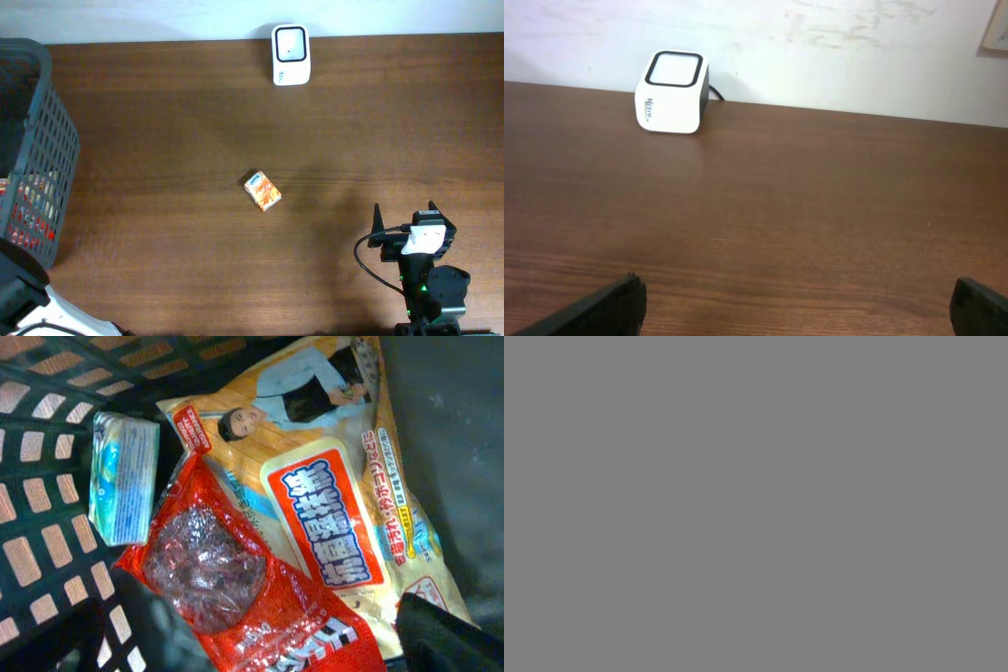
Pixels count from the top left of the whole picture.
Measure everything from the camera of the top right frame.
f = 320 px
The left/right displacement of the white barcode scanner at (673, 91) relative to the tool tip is 0.18 m to the left.
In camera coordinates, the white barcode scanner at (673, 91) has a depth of 0.45 m.
